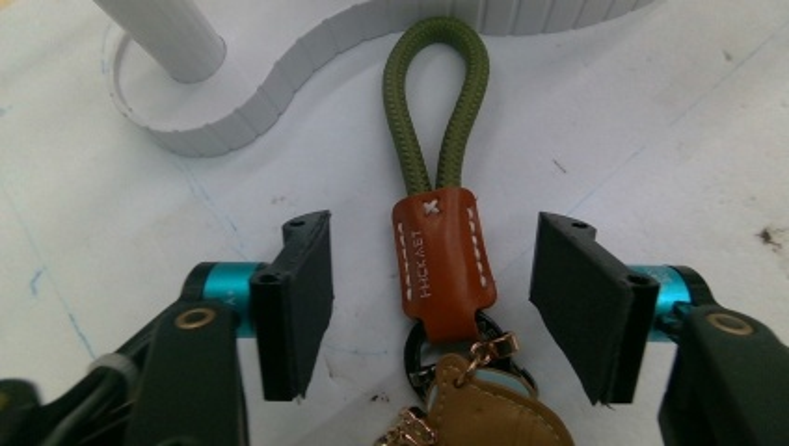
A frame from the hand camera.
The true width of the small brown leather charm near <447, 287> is 23 mm.
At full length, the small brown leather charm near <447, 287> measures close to 39 mm.
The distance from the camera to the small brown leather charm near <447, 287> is 102 mm.
